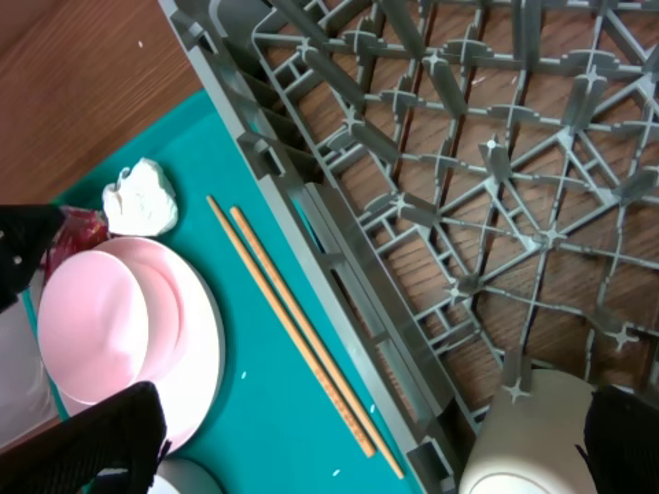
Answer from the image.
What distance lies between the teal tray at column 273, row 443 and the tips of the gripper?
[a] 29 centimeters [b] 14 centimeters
[a] 29 centimeters
